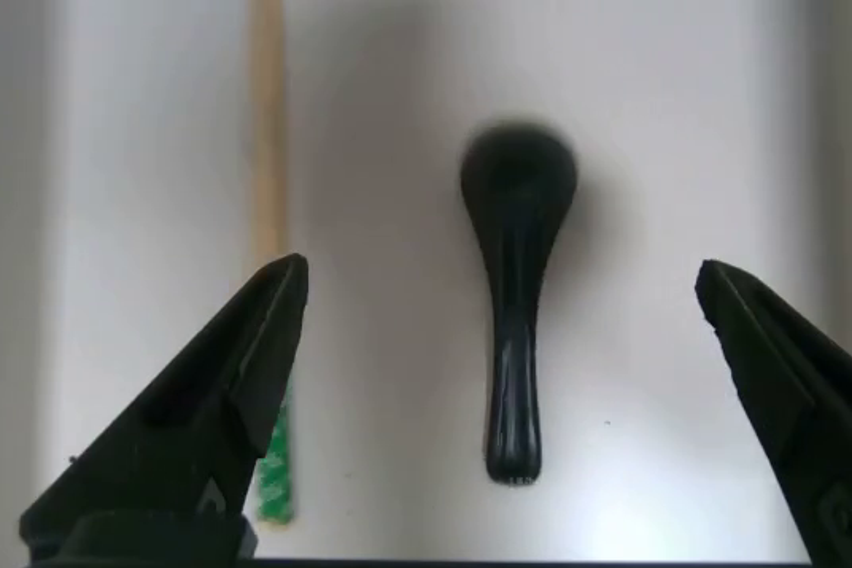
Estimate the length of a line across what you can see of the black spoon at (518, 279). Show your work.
True size ≈ 15.0 cm
Edges: (518, 124), (518, 484)
Apparent size = 484 - 124 = 360 px
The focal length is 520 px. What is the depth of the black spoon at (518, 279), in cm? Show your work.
Distance from the camera = focal length · true size / apparent size = 520 · 15.0 / 360 = 21.7 cm
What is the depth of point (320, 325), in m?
0.221
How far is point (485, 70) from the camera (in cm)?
22.7
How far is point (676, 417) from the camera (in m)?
0.221
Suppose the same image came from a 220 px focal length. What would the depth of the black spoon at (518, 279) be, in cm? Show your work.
Distance from the camera = focal length · true size / apparent size = 220 · 15.0 / 360 = 9.2 cm
